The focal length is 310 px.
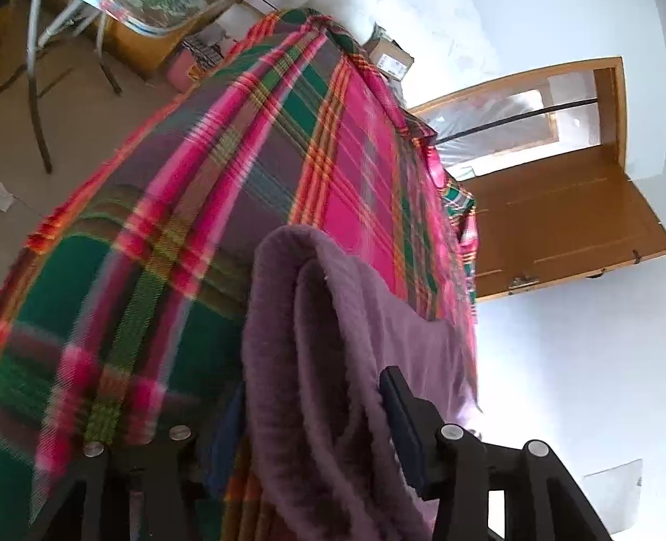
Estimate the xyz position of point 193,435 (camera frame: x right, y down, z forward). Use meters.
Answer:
(-0.039, 0.046, 0.070)

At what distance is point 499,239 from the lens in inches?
63.11

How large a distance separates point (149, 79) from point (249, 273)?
3.733 feet

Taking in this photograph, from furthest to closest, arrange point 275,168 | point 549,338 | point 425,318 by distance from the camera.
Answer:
point 549,338 → point 425,318 → point 275,168

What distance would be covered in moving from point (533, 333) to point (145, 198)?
1.86 metres

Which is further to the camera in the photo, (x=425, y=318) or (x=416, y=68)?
(x=416, y=68)

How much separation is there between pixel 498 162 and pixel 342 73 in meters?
2.06

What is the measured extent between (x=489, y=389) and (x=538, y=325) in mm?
467

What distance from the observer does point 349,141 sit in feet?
0.95

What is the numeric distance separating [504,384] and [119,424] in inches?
70.42

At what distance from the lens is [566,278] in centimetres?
121.7

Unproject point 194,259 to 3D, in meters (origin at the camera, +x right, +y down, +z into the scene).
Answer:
(-0.056, -0.005, 0.115)

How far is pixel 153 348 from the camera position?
0.09m

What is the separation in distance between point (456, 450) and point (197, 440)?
0.07 m

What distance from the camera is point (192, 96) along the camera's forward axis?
0.493 ft

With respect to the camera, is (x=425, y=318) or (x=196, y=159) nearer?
(x=196, y=159)

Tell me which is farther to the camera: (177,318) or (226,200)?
(226,200)

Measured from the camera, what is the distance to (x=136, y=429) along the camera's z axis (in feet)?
0.25

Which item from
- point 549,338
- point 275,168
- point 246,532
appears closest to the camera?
point 246,532

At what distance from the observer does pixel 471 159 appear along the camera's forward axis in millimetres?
1954

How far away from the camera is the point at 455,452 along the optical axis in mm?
65

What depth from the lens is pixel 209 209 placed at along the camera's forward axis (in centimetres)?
12.7

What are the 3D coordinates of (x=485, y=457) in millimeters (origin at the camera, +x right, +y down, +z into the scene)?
(42, 49, 63)
